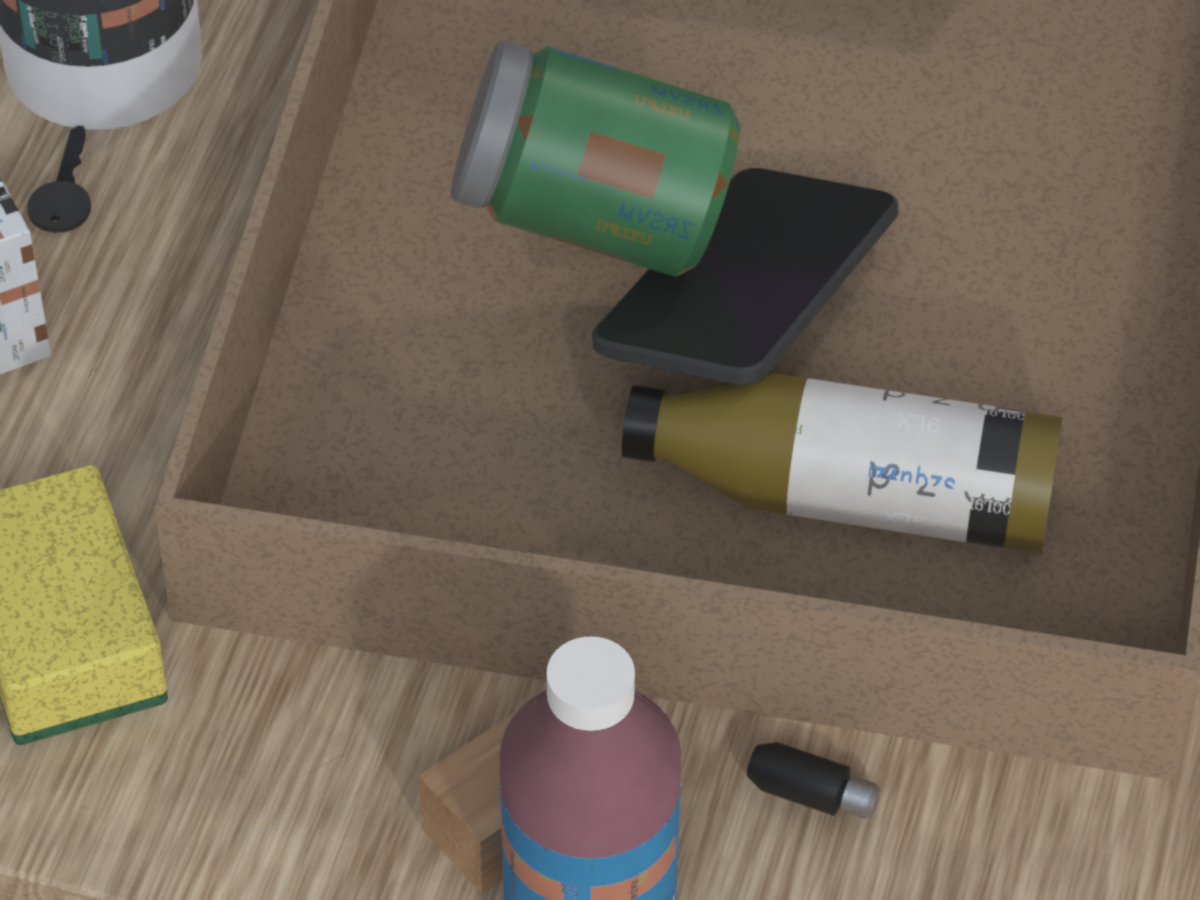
Seen from the camera, the phone at x=749, y=278 lies at a depth of 1.6 meters.
Seen from the camera, pixel x=651, y=560 lies at a depth of 1.6 meters.
Seen from the camera, the bottle at x=590, y=785 lies at a depth of 1.3 meters.
Seen from the camera, the jar at x=597, y=157 lies at a depth of 1.6 meters.
Seen from the camera, pixel x=322, y=435 lies at a depth of 1.6 meters.
